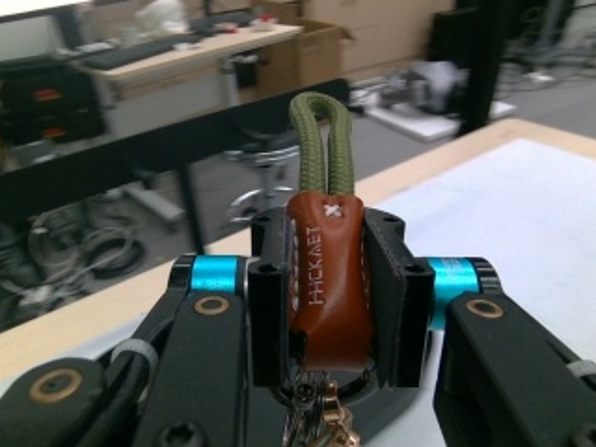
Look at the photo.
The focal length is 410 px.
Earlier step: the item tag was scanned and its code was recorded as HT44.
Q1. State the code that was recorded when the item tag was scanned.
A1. HT44

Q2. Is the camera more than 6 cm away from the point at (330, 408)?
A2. yes

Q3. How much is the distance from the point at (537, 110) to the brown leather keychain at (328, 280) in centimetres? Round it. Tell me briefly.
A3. About 298 cm, straight-line.

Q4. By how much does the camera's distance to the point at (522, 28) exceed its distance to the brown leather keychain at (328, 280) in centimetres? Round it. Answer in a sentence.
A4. The point at (522, 28) is 319 cm farther back.

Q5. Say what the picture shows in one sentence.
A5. A black robotic gripper is holding a brown leather keychain with a green cord loop in a cluttered workspace.

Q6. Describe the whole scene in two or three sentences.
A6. A black gripper with bright blue cylindrical parts holds a brown leather keychain with a green cord loop, and metal pieces hang below it. Behind it is a light wood-edged table with a white surface. The blurry background shows a cluttered room with another desk, a cardboard box, cables and assorted equipment on a grey floor.

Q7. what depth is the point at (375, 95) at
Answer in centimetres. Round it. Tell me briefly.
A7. Roughly 280 cm.

